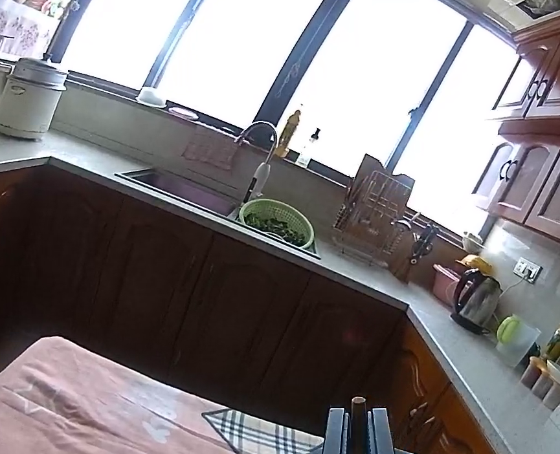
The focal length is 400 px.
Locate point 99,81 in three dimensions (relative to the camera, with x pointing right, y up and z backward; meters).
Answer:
(-1.021, 0.854, -1.994)

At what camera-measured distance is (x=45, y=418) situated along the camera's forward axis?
0.37 m

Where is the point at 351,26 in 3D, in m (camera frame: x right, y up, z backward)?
(0.331, 1.119, -1.999)

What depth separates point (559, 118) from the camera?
1.25 m

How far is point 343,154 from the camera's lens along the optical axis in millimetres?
2132

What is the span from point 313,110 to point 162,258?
45.63 inches

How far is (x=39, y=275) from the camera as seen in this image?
54.81 inches

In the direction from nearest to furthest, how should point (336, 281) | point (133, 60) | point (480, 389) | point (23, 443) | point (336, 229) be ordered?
point (23, 443) → point (480, 389) → point (336, 281) → point (336, 229) → point (133, 60)

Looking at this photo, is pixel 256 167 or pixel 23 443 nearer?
pixel 23 443

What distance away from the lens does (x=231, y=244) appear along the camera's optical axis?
1.37m

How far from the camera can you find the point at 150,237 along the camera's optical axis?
1.36 m

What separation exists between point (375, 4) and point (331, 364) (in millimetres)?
1879

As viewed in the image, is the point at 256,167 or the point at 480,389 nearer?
the point at 480,389

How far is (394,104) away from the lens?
2.09 m

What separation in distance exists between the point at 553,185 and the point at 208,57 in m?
1.77

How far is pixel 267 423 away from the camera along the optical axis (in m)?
0.53

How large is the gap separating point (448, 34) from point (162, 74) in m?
1.57

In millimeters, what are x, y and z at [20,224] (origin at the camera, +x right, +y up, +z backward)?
(-986, 71, -1299)

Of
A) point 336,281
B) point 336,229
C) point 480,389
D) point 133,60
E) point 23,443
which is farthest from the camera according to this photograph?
point 133,60

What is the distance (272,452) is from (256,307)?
94.7cm

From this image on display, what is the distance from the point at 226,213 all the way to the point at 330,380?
2.632 feet

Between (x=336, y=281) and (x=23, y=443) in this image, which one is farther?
(x=336, y=281)

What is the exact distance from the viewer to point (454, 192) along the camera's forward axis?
2.17 meters
